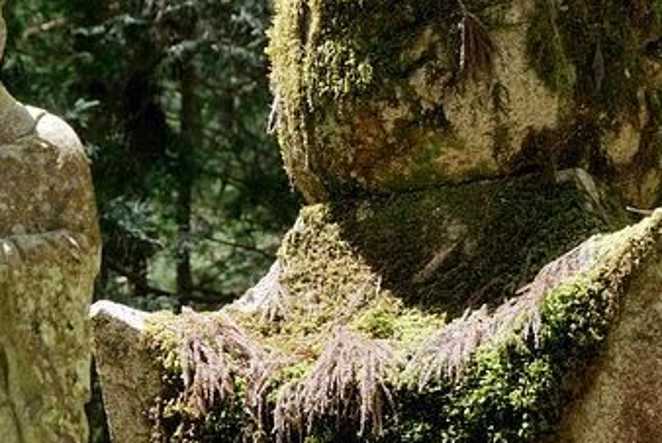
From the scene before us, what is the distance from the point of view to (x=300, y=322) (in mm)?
4541

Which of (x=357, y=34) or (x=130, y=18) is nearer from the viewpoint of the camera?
(x=357, y=34)

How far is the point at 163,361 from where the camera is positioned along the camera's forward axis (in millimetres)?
4234

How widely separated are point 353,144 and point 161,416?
3.65ft

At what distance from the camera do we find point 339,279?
460 centimetres

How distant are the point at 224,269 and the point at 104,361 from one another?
8.42 m

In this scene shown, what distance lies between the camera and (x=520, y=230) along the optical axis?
4401 mm

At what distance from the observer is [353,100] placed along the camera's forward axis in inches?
181

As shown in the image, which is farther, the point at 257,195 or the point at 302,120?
the point at 257,195

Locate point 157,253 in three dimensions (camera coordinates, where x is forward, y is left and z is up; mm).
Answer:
(11703, 1444, -268)

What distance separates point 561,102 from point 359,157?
26.3 inches

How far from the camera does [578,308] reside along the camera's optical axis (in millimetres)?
3846

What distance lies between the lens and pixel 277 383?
4.18 meters

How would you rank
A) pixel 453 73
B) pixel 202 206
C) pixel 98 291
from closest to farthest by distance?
pixel 453 73, pixel 98 291, pixel 202 206

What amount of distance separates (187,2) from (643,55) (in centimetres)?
718

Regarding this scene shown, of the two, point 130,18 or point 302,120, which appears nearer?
point 302,120

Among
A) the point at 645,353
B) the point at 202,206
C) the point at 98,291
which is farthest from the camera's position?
the point at 202,206

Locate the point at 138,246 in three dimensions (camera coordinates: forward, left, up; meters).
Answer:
(11.05, 1.52, -0.19)

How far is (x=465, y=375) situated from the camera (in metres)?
3.93

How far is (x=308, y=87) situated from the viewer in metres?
4.74

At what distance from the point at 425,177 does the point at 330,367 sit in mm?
820

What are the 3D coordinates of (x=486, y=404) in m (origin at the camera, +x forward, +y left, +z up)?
(3.86, -0.43, -0.50)

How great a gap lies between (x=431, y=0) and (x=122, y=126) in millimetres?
7794
